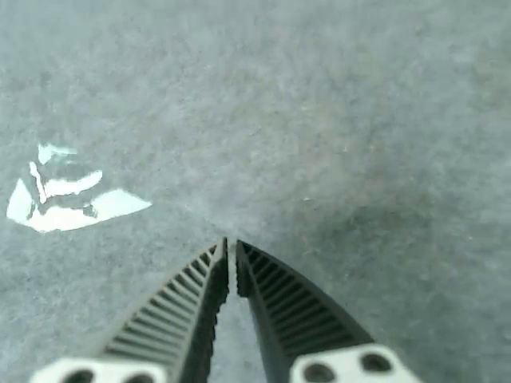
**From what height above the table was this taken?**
About 18.8 centimeters

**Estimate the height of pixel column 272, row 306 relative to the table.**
About 8.6 centimeters

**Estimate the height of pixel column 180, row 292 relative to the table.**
About 8.9 centimeters

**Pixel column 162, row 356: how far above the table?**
About 10.8 centimeters

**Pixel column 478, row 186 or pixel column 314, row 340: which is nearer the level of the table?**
Pixel column 478, row 186

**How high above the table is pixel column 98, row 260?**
About 0.0 centimeters

